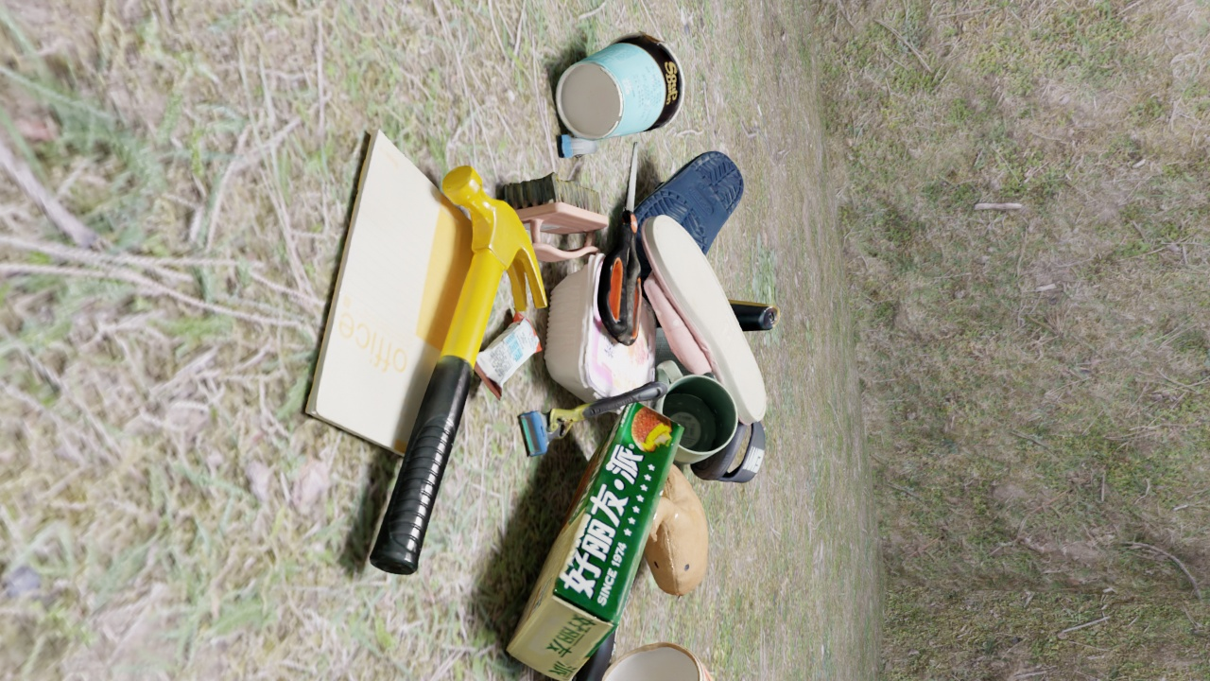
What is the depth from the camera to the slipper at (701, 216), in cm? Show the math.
Edge pixels: (639, 254), (741, 173)
Real size parallel to the image plane: about 15.9 cm
Size in pixels = sqrt((741 - 639)^2 + (254 - 173)^2) = 130 px
Focal length: about 870 px
Distance = focal length * real size / size in pixels = 870 * 15.9 / 130 = 106.4 cm
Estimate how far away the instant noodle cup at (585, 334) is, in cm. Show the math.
Edge pixels: (596, 254), (595, 400)
Real size parallel to the image plane: about 14.8 cm
Size in pixels = sqrt((596 - 595)^2 + (400 - 254)^2) = 146 px
Distance = focal length * real size / size in pixels = 870 * 14.8 / 146 = 88.2 cm
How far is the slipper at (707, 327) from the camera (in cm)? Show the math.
Edge pixels: (651, 217), (764, 419)
Real size parallel to the image plane: about 25.6 cm
Size in pixels = sqrt((764 - 651)^2 + (419 - 217)^2) = 231 px
Distance = focal length * real size / size in pixels = 870 * 25.6 / 231 = 96.4 cm
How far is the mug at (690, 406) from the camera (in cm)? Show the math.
Edge pixels: (675, 362), (675, 462)
Real size parallel to the image plane: about 10.8 cm
Size in pixels = 462 - 362 = 100 px
Distance = focal length * real size / size in pixels = 870 * 10.8 / 100 = 94.0 cm
